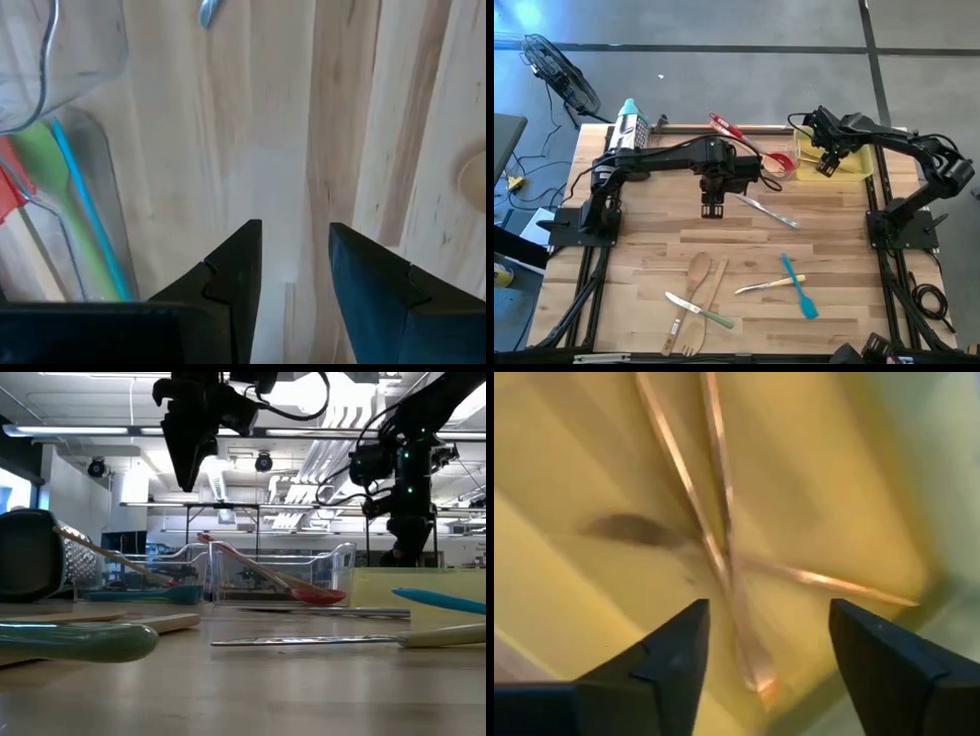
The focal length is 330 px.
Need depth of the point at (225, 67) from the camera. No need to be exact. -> Approximately 9 inches
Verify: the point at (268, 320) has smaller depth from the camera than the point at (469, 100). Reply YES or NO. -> NO
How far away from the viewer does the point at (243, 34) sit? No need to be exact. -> Approximately 9 inches
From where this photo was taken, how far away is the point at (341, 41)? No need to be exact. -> Approximately 9 inches
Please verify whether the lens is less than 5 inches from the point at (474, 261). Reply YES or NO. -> NO
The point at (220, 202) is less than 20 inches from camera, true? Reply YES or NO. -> YES
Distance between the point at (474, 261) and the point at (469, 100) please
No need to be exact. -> Approximately 6 inches
